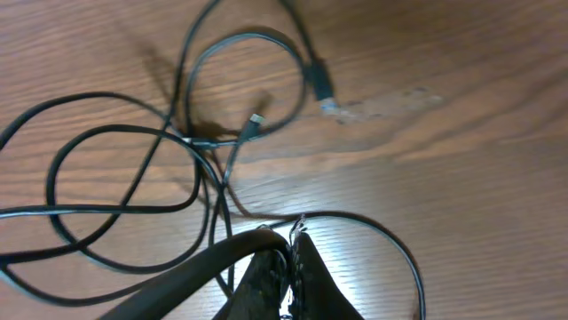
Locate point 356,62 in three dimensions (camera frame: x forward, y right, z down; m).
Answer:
(0.224, 0.058, -0.074)

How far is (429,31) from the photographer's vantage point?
0.213 m

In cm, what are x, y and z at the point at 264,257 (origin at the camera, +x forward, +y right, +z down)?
(7.8, -0.4, 2.7)

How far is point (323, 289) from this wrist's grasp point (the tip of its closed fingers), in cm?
3.4

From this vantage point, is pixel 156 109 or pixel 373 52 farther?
pixel 156 109

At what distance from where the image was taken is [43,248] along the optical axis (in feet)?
0.944

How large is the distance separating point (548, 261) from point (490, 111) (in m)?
0.126

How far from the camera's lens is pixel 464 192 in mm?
224

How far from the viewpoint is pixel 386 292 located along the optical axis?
0.243 m

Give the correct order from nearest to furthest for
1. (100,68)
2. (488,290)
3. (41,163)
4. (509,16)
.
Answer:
(509,16) < (488,290) < (100,68) < (41,163)

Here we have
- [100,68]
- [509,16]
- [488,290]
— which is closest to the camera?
[509,16]

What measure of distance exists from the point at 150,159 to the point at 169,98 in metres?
0.058

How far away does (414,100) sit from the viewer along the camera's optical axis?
0.725ft

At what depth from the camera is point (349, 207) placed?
9.39 inches

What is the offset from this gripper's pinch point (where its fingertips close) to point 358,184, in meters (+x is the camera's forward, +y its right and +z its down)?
(0.140, 0.063, -0.014)

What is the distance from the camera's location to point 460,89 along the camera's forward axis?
0.215 metres

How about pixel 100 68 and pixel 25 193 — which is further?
pixel 25 193

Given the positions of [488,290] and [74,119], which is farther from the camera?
[74,119]

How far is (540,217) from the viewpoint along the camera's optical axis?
21.9cm

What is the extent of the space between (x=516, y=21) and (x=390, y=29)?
8.7cm

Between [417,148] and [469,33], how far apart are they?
9.2 cm

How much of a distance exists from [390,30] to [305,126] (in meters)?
0.096

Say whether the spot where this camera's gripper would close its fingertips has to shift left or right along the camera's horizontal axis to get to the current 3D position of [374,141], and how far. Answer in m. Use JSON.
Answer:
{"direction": "right", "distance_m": 0.074}

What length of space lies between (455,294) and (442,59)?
18.9cm

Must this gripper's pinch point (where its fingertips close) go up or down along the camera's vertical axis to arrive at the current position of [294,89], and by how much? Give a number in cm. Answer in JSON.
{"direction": "up", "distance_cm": 9.1}

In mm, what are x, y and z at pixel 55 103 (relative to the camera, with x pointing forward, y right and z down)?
(265, -210, -51)

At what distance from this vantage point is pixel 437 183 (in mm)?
226
